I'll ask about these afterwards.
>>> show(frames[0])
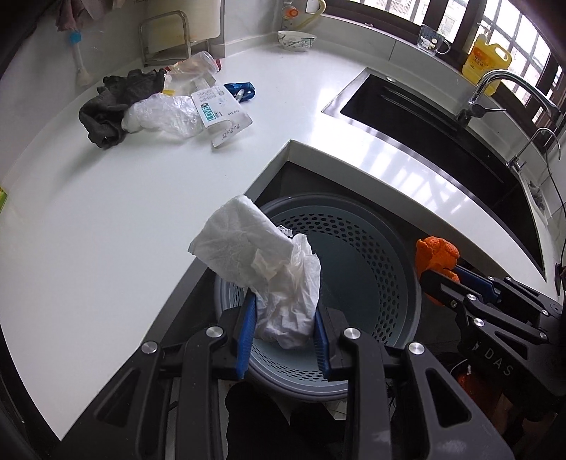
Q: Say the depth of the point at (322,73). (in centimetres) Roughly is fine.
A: 38
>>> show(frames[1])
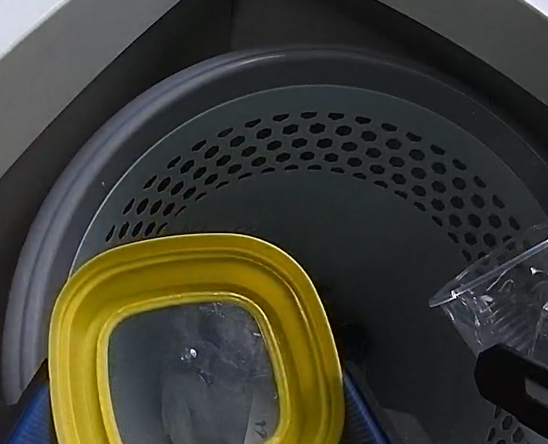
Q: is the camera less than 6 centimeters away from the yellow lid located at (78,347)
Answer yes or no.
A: no
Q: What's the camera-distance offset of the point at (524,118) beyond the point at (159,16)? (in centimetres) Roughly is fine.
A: 4
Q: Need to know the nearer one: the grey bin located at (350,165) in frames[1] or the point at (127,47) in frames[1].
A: point at (127,47) in frames[1]
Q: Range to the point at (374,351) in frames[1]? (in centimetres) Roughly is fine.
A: 36
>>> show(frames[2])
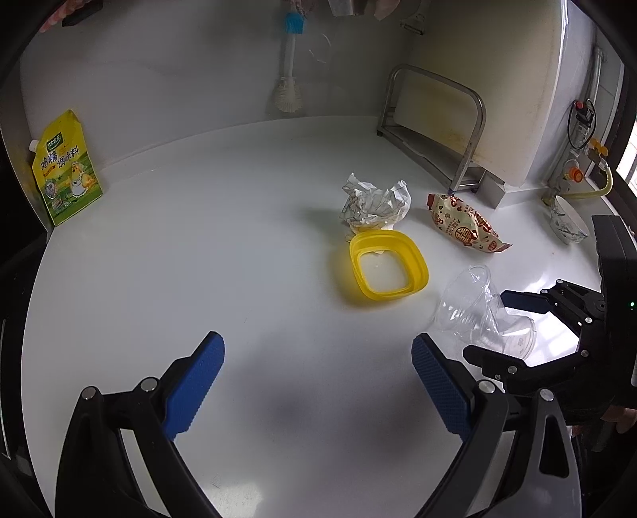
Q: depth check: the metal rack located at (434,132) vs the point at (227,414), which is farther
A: metal rack located at (434,132)
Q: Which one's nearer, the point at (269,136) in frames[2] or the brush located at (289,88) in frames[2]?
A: brush located at (289,88) in frames[2]
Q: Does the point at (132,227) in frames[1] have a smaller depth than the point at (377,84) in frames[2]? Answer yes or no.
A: yes
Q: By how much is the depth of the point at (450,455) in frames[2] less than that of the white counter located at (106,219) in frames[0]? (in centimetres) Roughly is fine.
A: 5
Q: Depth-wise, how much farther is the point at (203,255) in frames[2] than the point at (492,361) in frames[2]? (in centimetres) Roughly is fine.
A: 9
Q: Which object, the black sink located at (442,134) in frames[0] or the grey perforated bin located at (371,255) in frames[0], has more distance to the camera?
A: black sink
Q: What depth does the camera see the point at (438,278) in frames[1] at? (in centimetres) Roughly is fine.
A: 29
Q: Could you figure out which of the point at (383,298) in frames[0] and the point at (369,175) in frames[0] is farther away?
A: point at (383,298) in frames[0]
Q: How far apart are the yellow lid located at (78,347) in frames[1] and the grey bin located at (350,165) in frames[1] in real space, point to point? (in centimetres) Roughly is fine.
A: 20
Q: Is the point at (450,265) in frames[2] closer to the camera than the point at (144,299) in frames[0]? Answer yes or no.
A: no
